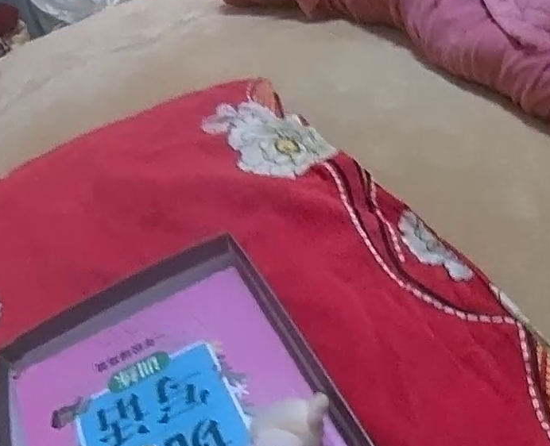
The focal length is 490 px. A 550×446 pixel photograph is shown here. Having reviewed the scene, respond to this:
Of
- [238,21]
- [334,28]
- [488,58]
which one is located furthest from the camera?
[238,21]

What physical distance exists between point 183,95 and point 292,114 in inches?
9.68

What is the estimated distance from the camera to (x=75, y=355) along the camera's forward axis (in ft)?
1.207

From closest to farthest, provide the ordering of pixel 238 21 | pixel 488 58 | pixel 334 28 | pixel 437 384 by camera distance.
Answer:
pixel 437 384
pixel 488 58
pixel 334 28
pixel 238 21

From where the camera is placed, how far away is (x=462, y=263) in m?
0.344

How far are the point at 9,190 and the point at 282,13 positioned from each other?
67.9cm

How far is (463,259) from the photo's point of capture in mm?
346

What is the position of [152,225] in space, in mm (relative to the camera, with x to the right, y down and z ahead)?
(-119, 0, 477)

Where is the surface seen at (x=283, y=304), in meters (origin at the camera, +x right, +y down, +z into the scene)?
(0.006, 0.060, 0.360)

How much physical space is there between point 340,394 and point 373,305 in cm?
9.3

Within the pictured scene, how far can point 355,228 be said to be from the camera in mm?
401

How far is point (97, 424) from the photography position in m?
0.314

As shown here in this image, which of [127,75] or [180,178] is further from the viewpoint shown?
[127,75]

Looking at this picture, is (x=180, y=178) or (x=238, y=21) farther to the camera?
(x=238, y=21)

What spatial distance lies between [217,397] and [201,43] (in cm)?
81.6

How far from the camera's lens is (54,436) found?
12.30 inches

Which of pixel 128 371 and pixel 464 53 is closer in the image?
pixel 128 371

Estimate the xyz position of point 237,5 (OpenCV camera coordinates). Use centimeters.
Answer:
(-9.7, -55.5, 114.6)

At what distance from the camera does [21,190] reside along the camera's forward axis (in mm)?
609

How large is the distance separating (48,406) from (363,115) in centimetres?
46.9

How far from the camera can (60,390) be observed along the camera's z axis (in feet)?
1.131

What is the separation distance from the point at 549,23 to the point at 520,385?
47.7 cm

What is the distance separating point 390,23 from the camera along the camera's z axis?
82.2cm
